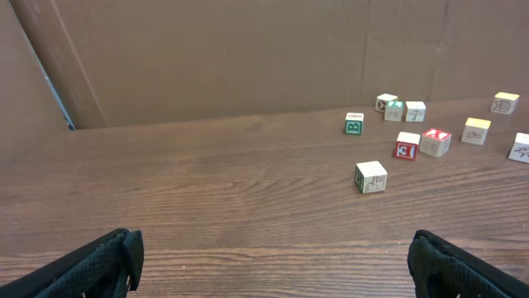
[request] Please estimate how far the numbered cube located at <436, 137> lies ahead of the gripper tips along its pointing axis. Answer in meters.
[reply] about 0.293 m
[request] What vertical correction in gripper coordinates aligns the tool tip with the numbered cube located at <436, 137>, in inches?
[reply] down by 3.4 in
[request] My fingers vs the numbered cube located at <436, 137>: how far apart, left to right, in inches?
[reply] right by 9.9 in
